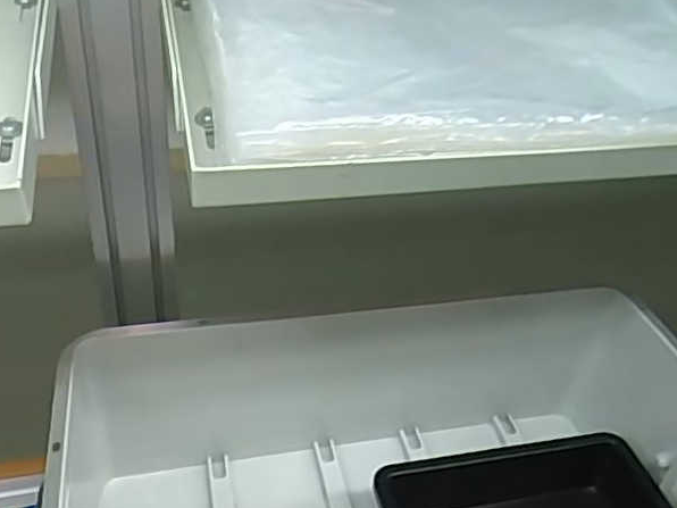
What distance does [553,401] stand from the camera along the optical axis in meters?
0.899

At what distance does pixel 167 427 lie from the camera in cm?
79.4

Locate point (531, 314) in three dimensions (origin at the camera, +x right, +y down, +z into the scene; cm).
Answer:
(23.8, 7.3, 86.7)

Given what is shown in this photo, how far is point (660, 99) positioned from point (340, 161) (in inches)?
9.03

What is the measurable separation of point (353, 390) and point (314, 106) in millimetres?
572

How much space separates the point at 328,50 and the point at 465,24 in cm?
15.4

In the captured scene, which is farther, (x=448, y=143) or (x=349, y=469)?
(x=349, y=469)

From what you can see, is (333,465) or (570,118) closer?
(570,118)

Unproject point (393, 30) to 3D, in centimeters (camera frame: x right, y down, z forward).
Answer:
(4.0, -16.2, 49.3)

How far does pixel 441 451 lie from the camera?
2.846 feet

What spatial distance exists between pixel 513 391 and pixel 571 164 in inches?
18.53

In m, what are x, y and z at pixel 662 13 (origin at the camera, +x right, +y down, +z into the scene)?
(0.272, -0.203, 0.577)

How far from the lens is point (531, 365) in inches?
35.09

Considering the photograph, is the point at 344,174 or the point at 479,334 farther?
the point at 479,334

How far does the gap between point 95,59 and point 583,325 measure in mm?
620

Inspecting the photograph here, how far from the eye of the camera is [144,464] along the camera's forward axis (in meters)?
0.796

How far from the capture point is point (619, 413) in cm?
81.3

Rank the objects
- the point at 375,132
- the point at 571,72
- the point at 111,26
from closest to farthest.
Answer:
the point at 375,132 < the point at 571,72 < the point at 111,26

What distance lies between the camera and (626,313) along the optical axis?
0.790m

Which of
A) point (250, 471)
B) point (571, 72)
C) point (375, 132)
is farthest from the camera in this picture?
point (250, 471)

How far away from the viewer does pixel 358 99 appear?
390 millimetres

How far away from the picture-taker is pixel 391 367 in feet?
2.950

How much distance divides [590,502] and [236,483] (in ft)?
1.309
